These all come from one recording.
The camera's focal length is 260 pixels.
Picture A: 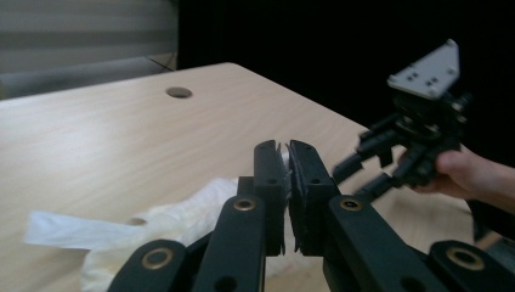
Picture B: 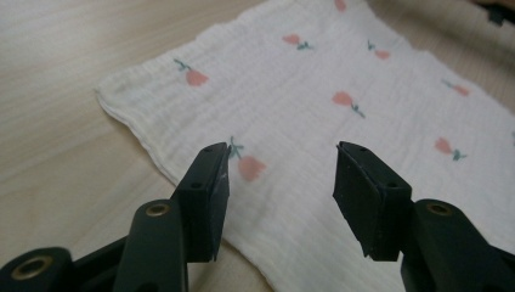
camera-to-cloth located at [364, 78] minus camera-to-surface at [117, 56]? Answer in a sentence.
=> The gap is 2.1 in.
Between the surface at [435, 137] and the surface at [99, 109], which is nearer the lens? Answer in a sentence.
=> It's the surface at [99, 109].
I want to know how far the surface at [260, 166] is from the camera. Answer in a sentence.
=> The depth is 6.2 in.
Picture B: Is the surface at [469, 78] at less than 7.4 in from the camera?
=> No.
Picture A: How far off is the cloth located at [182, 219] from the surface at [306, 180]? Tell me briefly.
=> Roughly 8.2 in.
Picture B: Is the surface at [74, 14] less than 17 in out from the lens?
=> Yes.
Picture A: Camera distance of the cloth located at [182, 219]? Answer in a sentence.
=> It's about 10.2 in away.
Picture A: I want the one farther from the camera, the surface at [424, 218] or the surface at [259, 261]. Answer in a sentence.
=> The more distant is the surface at [424, 218].
